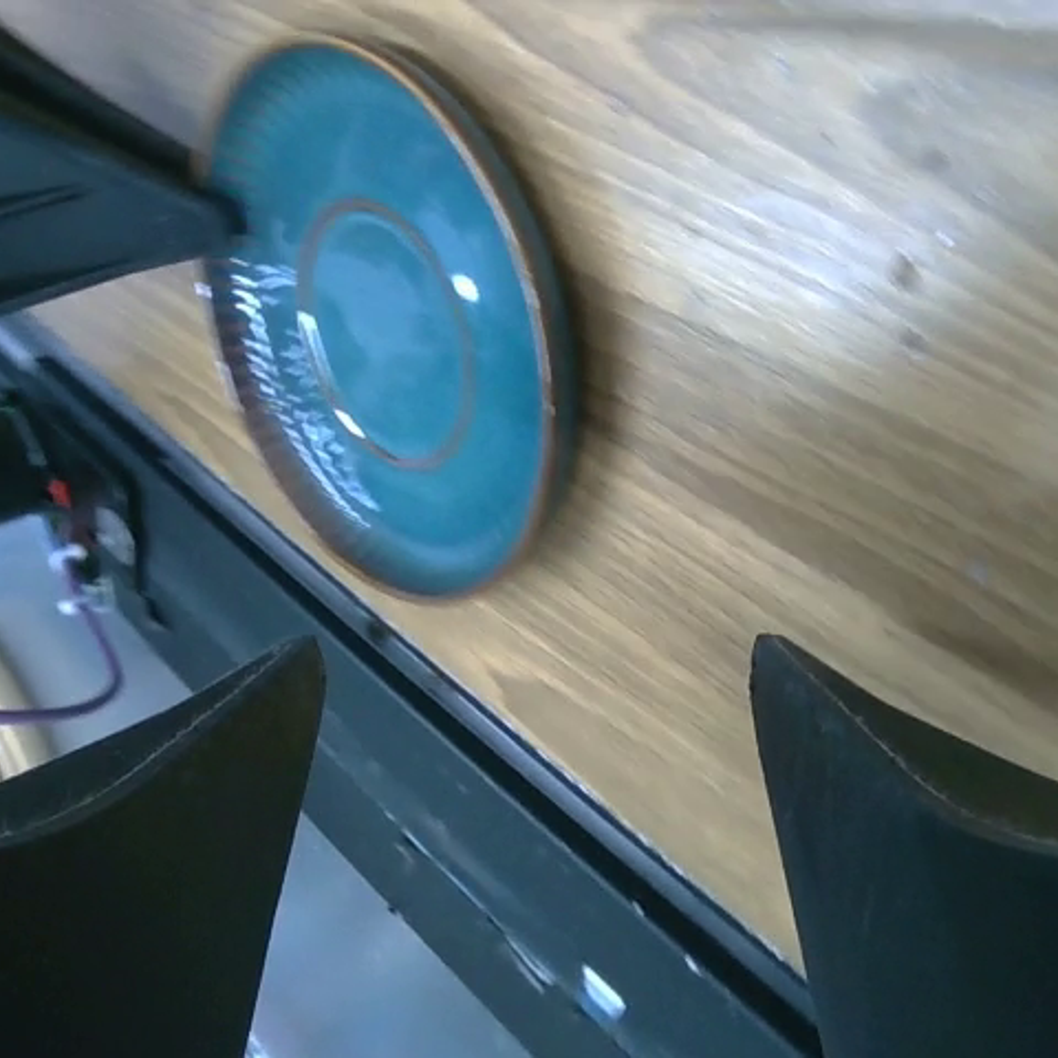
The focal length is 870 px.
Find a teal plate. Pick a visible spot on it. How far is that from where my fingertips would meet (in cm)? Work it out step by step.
Where the fingertips would meet: pixel (534, 648), depth ≈ 14.9 cm
Teal plate: pixel (391, 307), depth ≈ 21.6 cm
Forward = object depth − fingertip depth = 21.6 − 14.9 = 6.7 cm
Right of the fingertips ≈ -3.9 cm
Down from the fingertips ≈ -7.6 cm
Distance = √(forward² + right² + down²) = √(6.7² + (-3.9)² + (-7.6)²) = 10.9 cm
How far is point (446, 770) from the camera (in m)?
0.30
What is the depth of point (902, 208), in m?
0.13
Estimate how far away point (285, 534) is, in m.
0.32
